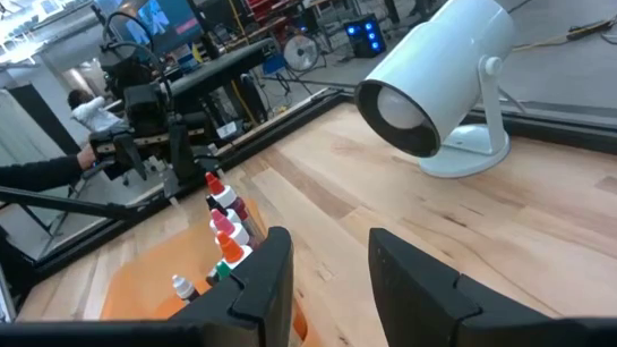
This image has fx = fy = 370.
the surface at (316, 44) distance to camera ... 5046 millimetres.
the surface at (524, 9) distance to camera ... 3584 millimetres.
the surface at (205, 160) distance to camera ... 751 millimetres.
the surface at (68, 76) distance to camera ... 4629 millimetres.
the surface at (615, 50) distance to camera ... 2334 millimetres.
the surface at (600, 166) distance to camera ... 343 millimetres.
